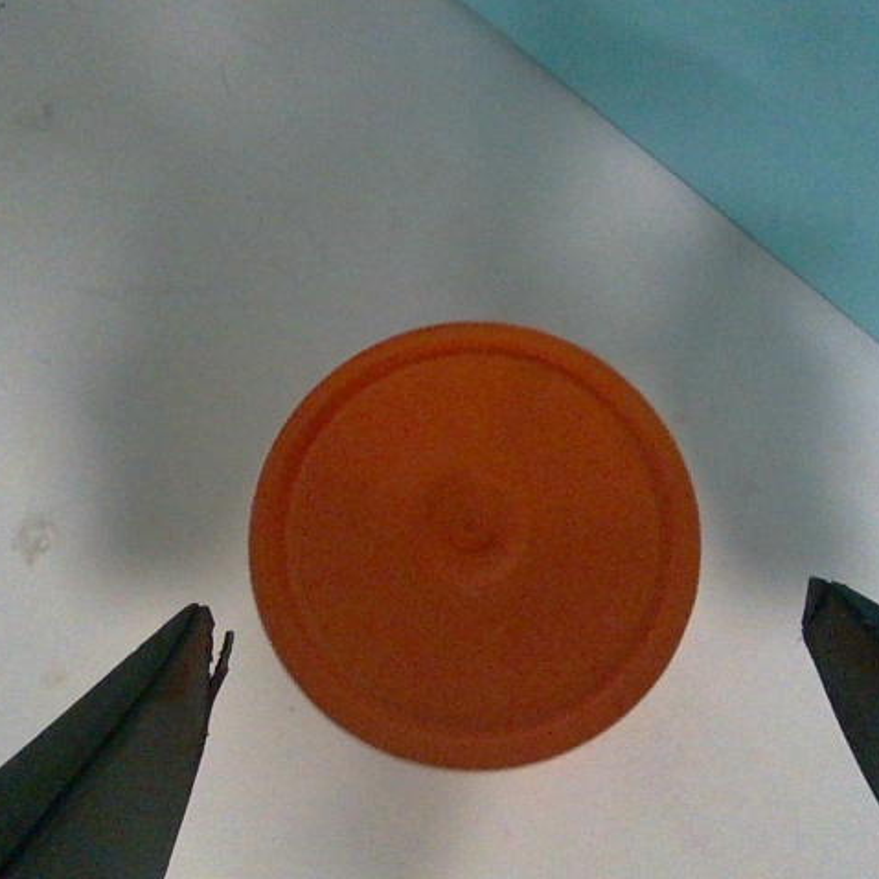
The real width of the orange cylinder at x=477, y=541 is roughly 45 mm.
